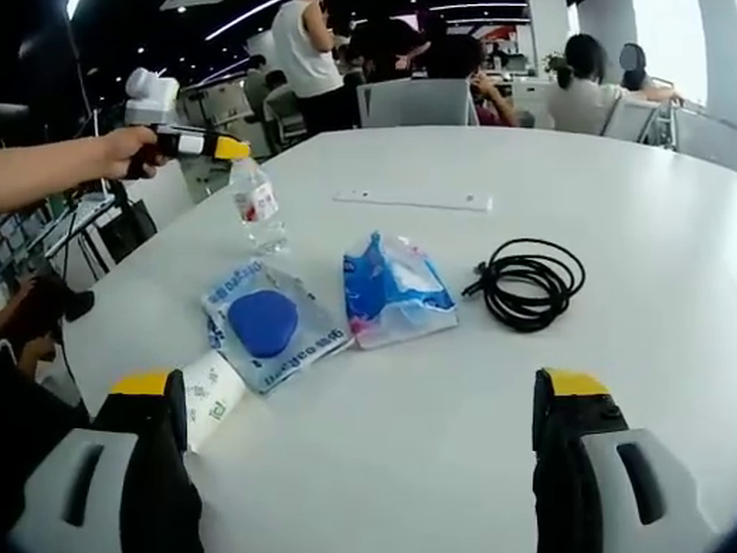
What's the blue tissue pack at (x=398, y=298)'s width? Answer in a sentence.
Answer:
The blue tissue pack at (x=398, y=298) has a width of 4.1 inches.
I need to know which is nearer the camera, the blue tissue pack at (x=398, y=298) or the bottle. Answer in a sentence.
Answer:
Of the blue tissue pack at (x=398, y=298) and the bottle, the shallower in depth is the blue tissue pack.
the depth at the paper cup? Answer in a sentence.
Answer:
Along the camera's viewing axis, the paper cup is 8.9 inches out.
